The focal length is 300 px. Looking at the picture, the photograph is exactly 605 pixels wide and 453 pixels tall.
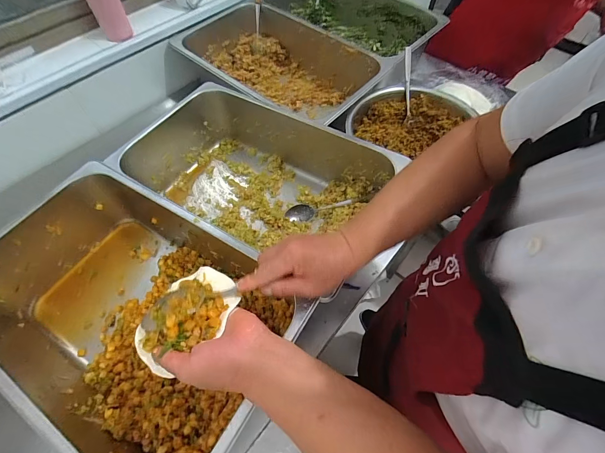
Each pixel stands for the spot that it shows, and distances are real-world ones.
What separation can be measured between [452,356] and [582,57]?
27.2 centimetres

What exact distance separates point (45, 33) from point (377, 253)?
862 mm

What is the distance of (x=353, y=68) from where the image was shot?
830 mm

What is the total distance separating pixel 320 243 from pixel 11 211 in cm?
85.7

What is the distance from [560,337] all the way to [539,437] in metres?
0.06

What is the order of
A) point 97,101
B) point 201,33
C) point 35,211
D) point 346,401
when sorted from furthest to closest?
1. point 201,33
2. point 97,101
3. point 35,211
4. point 346,401

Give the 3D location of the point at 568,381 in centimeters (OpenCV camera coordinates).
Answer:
(14.4, 8.4, 16.3)

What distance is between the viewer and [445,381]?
0.26 metres

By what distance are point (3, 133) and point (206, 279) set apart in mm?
712

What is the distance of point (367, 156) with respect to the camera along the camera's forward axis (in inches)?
23.54

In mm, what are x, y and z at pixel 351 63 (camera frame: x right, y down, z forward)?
(134, -449, 825)

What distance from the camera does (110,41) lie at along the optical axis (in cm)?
74.2

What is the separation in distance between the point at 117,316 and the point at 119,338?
5.2 centimetres

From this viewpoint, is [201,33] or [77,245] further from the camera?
[201,33]

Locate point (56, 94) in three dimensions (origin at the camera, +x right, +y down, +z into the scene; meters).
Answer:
(-0.576, -0.311, 0.702)

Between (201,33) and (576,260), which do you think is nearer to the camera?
(576,260)

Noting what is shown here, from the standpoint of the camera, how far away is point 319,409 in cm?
28.1

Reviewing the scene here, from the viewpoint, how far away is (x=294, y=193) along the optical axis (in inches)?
27.83

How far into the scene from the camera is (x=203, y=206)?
0.70 meters

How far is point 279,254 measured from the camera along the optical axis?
0.35m

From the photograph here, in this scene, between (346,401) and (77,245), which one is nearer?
(346,401)

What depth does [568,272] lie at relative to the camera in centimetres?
17.7

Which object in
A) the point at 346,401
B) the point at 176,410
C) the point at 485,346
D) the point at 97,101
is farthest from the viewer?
the point at 97,101
